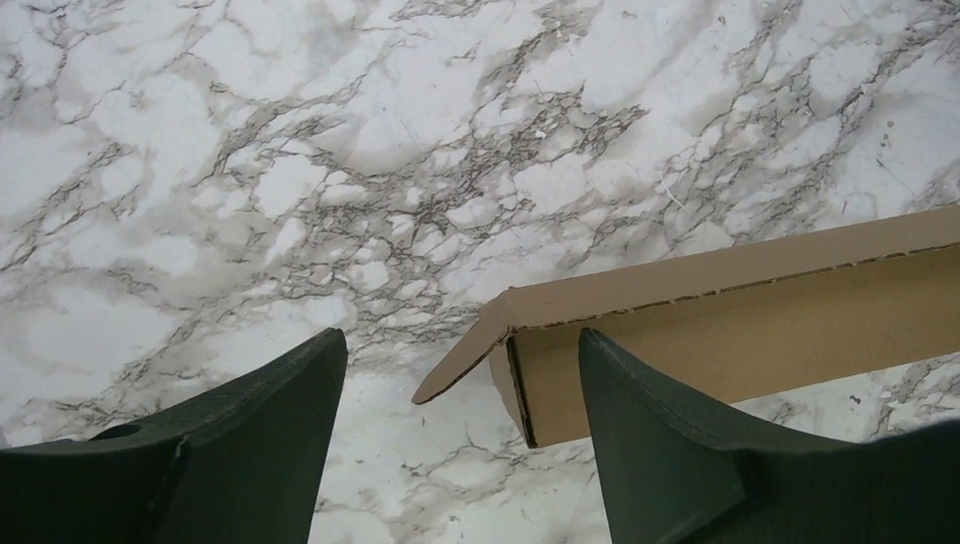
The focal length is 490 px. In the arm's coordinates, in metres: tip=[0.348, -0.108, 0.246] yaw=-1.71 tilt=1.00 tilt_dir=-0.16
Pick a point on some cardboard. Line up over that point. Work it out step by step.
Cardboard: pixel (764, 317)
Where the gripper would land: (461, 342)
Offset right in the image ≈ 0.126 m
Offset up in the image ≈ 0.009 m
Image right, in the arm's axes = (cos(yaw), sin(yaw)) = (cos(-1.71), sin(-1.71)) = (-0.139, -0.990)
Image up, in the arm's axes = (-sin(yaw), cos(yaw)) = (0.990, -0.139)
Move = offset right × image right + offset up × image up = 0.126 × (-0.139, -0.990) + 0.009 × (0.990, -0.139) = (-0.009, -0.126) m
Goal = tip + move = (0.348, -0.108) + (-0.009, -0.126) = (0.339, -0.234) m
Length of the move = √((-0.009)² + (-0.126)²) = 0.126 m
Already lined up (within 0.02 m)? 0.126 ≥ 0.02, so no
